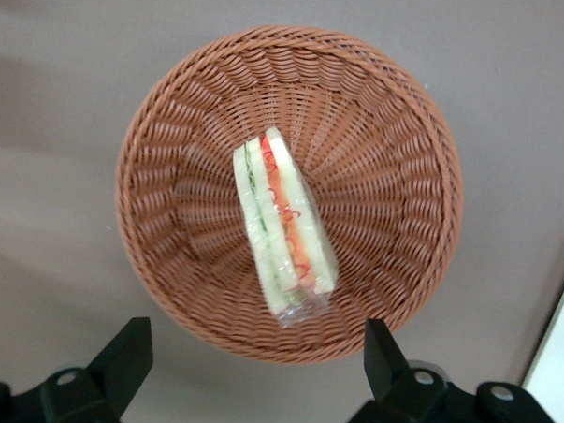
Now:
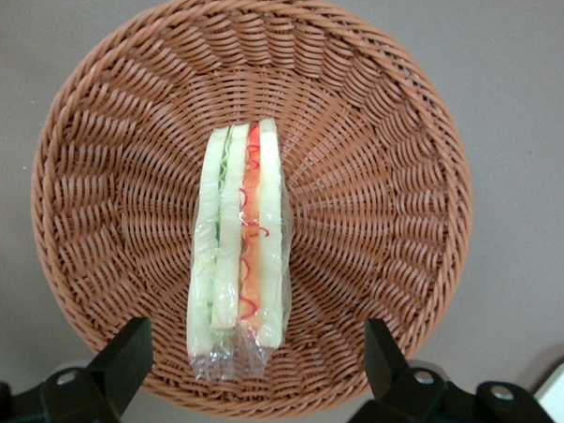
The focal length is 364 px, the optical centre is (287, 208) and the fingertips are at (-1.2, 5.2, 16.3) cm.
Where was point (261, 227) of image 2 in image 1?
[293, 211]
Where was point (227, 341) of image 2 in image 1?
[295, 297]
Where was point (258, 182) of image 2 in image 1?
[280, 179]
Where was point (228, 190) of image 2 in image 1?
[261, 192]
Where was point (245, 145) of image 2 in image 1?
[261, 154]
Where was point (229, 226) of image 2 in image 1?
[270, 218]
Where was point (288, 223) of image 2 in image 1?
[312, 200]
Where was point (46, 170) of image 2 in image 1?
[125, 197]
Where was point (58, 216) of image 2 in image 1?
[139, 229]
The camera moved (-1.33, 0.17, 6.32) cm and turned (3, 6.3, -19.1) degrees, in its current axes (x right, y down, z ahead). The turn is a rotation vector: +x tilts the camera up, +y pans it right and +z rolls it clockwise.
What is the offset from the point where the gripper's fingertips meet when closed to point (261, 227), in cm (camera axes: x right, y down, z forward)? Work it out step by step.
Match in image 1: (293, 211)
Lens distortion: small
With the camera's turn undone = (293, 211) rotated by (-3, -6.3, 19.1) degrees = (249, 225)
Disparity in x = 249 - 261 = -12 px
Pixels from centre = 249 - 287 = -38 px
Depth = (focal length * move right - pixels from centre * move ahead) / disparity = (364 * (-1.33) - (-38) * 6.32) / (-12) = (-484.12 - (-240.16)) / (-12) = -243.96 / (-12) = 20.3 cm
Right of the camera = (x - centre x) * depth / focal length = (261 - 287) * 20.3 / 364 = -1.5 cm
Down from the camera = (y - centre y) * depth / focal length = (227 - 208) * 20.3 / 364 = 1.1 cm
Offset = (right, down, depth) - fingertips = (-1.5, 1.1, 20.3) - (-1.2, 5.2, 16.3) = (-0.3, -4.1, 4.0) cm
Between the fingers? no
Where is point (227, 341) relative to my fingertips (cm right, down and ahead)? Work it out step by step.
Match in image 1: (295, 297)
Lens distortion: small
With the camera's turn undone = (295, 297) rotated by (-3, -6.3, 19.1) degrees = (222, 309)
Disparity in y = 309 - 341 = -32 px
Pixels from centre = 309 - 208 = 101 px
Depth = (focal length * move down - pixels from centre * move ahead) / disparity = (364 * 0.17 - 101 * 6.32) / (-32) = (61.88 - 638.32) / (-32) = -576.44 / (-32) = 18.0 cm
Right of the camera = (x - centre x) * depth / focal length = (227 - 287) * 18.0 / 364 = -3.0 cm
Down from the camera = (y - centre y) * depth / focal length = (341 - 208) * 18.0 / 364 = 6.6 cm
Offset = (right, down, depth) - fingertips = (-3.0, 6.6, 18.0) - (-1.2, 5.2, 16.3) = (-1.8, 1.4, 1.7) cm
Between the fingers? maybe
